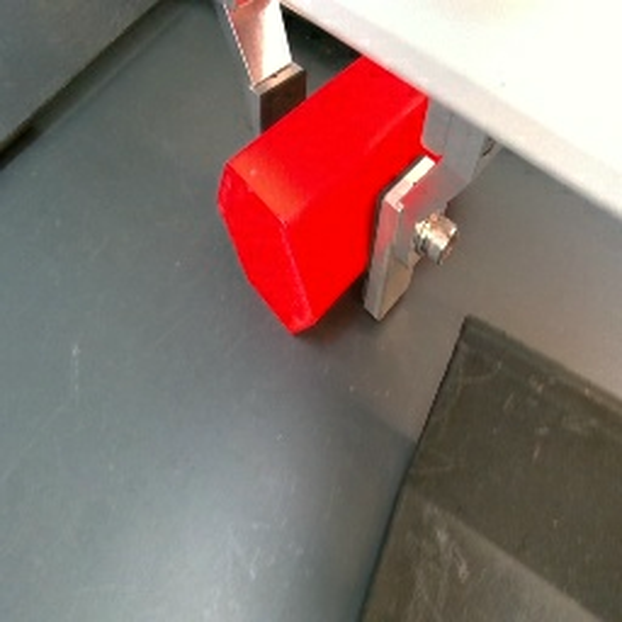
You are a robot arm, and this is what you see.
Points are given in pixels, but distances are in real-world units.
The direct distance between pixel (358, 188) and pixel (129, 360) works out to 9.2 centimetres.
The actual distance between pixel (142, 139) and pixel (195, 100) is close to 3.2 centimetres.
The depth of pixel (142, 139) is 18.4 centimetres.
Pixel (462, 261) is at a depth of 15.2 centimetres.
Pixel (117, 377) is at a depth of 13.3 centimetres.
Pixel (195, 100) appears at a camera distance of 19.6 centimetres.
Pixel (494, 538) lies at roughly 10.3 centimetres from the camera.
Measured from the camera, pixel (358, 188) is 12.2 centimetres away.
